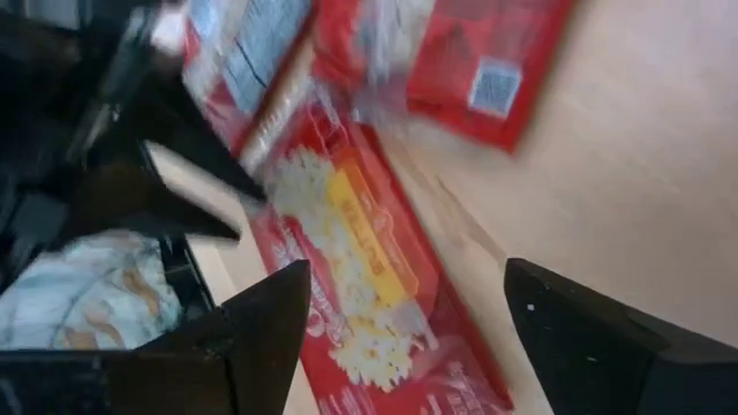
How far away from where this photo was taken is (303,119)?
0.188 m

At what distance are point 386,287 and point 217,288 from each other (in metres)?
0.202

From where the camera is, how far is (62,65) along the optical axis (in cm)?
13.8

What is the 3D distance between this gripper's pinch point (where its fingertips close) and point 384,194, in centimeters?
5.6

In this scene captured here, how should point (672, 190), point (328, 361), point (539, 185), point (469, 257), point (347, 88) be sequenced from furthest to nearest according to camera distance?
point (328, 361)
point (347, 88)
point (469, 257)
point (539, 185)
point (672, 190)

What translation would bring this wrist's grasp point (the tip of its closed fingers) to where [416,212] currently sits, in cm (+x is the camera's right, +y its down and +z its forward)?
(0.8, -1.7, 4.3)

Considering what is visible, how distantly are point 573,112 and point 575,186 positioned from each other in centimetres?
2.2

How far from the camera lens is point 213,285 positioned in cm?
31.3

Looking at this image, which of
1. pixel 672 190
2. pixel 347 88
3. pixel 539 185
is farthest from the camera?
pixel 347 88

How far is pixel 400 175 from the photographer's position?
0.156 meters

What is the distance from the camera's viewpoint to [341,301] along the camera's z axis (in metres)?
0.177

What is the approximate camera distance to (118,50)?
144mm

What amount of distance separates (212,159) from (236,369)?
133mm

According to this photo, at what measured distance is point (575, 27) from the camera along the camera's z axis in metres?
0.104

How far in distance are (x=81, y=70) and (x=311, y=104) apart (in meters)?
0.093

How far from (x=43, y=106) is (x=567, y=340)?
186 mm

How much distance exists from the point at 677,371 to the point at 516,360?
0.083 meters

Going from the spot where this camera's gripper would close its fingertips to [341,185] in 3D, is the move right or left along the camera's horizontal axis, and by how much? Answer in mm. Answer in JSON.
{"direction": "left", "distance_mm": 24}

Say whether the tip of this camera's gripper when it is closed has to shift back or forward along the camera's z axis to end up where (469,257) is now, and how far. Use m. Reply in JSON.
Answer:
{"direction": "forward", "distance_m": 0.028}

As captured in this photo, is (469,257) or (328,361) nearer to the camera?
(469,257)

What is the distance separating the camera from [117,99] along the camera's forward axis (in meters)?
0.150

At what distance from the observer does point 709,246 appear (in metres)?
0.090

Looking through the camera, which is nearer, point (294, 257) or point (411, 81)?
point (411, 81)

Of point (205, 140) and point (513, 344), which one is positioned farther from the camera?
point (205, 140)

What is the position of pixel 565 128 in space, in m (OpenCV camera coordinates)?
(0.058, -0.024, 0.109)

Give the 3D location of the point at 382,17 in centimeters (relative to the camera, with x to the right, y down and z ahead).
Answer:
(0.5, -7.6, 14.6)

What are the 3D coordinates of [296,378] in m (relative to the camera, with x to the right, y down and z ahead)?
(-0.047, 0.108, 0.236)
